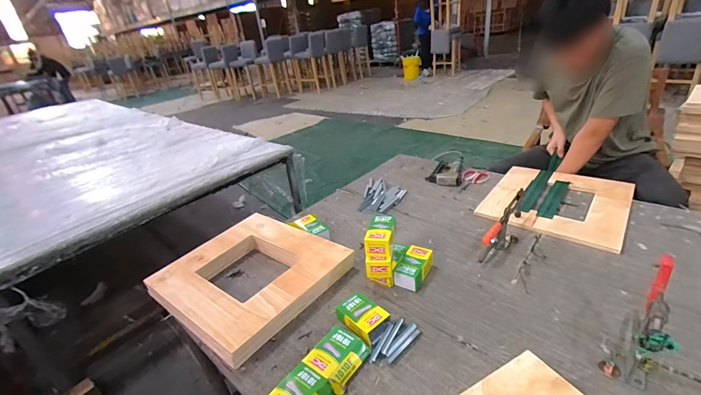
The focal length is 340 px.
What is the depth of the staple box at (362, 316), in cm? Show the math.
Opposite edges: (343, 301), (382, 333)
Actual size: about 11.8 cm
Size in the image = sqrt((382 - 343)^2 + (333 - 301)^2) = 50 px
Depth = focal length * actual size / size in the image = 340 * 11.8 / 50 = 80.2 cm
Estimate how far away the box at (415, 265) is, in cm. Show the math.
Opposite edges: (424, 247), (402, 288)
Actual size: about 12.5 cm
Size in the image = sqrt((424 - 402)^2 + (288 - 247)^2) = 47 px
Depth = focal length * actual size / size in the image = 340 * 12.5 / 47 = 90.4 cm
